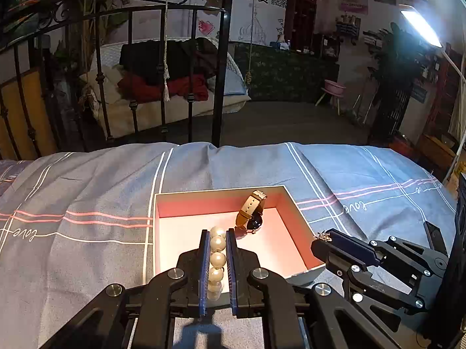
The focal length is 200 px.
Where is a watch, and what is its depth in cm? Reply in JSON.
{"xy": [253, 210], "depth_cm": 26.3}
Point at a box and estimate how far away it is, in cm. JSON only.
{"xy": [284, 238], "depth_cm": 28.9}
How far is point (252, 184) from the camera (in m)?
0.370
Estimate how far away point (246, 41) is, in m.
2.182
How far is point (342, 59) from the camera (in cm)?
234.7
